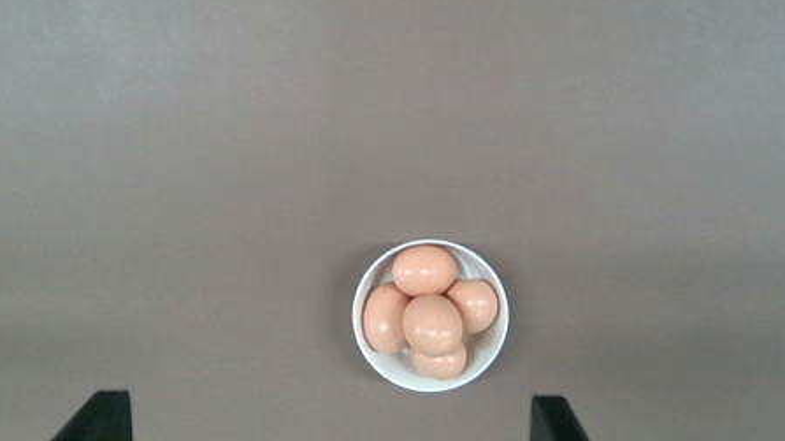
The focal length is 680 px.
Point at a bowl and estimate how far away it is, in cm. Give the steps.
Location: (485, 345)
Edge pixels: (352, 315), (508, 315)
Span in pixels = 508 − 352 = 156 px
Real span ≈ 12.3 cm
Depth = focal length × real span ÷ span in pixels = 680 × 12.3 ÷ 156 = 53.6 cm
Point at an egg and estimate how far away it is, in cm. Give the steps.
Location: (383, 313)
Edge pixels: (382, 352), (387, 284)
Span in pixels = √((387 − 382)² + (352 − 284)²) = 68 px
Real span ≈ 5.2 cm
Depth = focal length × real span ÷ span in pixels = 680 × 5.2 ÷ 68 = 52.0 cm
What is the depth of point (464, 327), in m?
0.519
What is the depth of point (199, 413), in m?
0.574
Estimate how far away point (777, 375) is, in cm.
55.7
